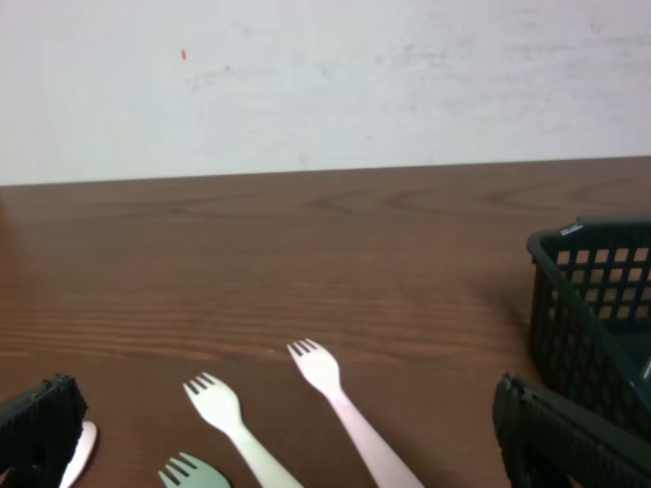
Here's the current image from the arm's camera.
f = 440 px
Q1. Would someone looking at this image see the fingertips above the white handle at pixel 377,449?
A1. Yes.

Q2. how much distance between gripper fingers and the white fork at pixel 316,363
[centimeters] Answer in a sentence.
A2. Distance from the claw tips to the white fork at pixel 316,363 is estimated at 22.6 centimeters.

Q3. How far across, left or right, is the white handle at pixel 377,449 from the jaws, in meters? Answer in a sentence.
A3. Centering the tool tip on the white handle at pixel 377,449 calls for a sideways translation of 0.056 meters to the right.

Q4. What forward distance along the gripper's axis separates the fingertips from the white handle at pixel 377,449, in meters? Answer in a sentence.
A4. To be level with the white handle at pixel 377,449, the gripper must still advance 0.108 meters.

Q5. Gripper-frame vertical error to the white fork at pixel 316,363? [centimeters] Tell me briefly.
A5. Go 14.2 centimeters down.

